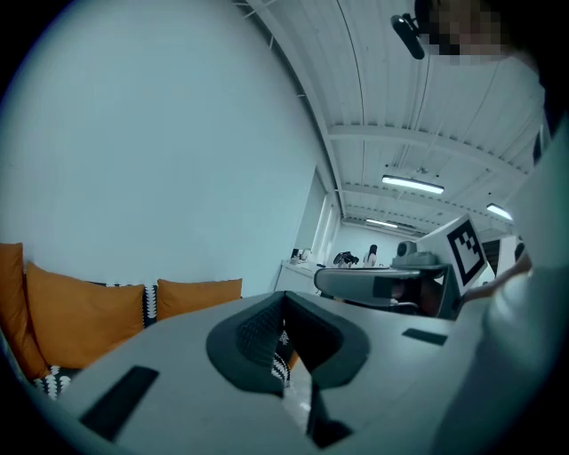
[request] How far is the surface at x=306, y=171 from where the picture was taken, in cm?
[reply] 174.7 cm
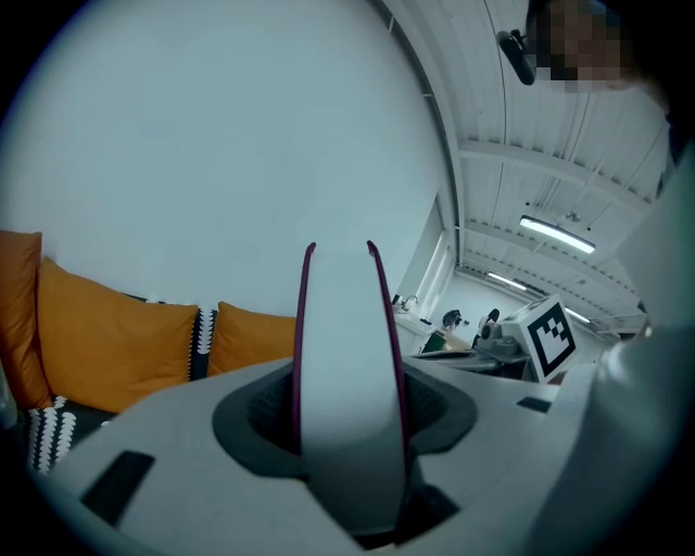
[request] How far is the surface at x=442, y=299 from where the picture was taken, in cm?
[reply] 503.5 cm
